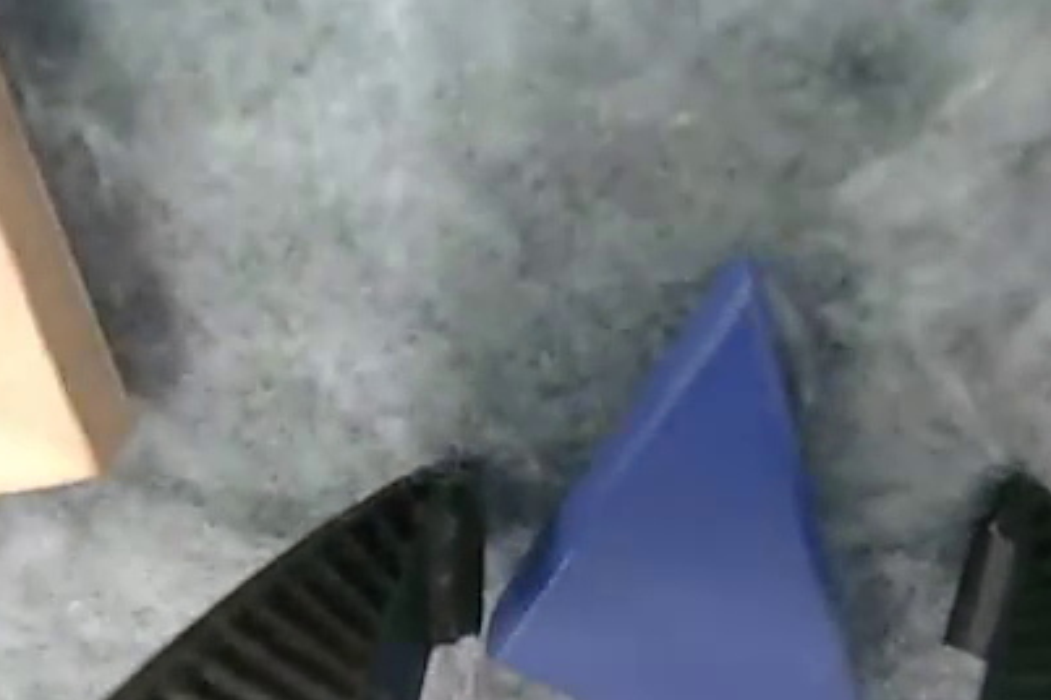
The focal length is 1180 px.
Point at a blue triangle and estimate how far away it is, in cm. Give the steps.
Location: (667, 602)
Endpoints: (493, 619), (819, 544)
Apparent span = √((819 - 493)² + (619 - 544)²) = 335 px
True span ≈ 3.5 cm
Distance from the camera = focal length × true span / apparent span = 1180 × 3.5 / 335 = 12.3 cm
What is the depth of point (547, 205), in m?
0.108
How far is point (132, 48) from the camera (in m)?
0.103
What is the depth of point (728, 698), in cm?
12.7
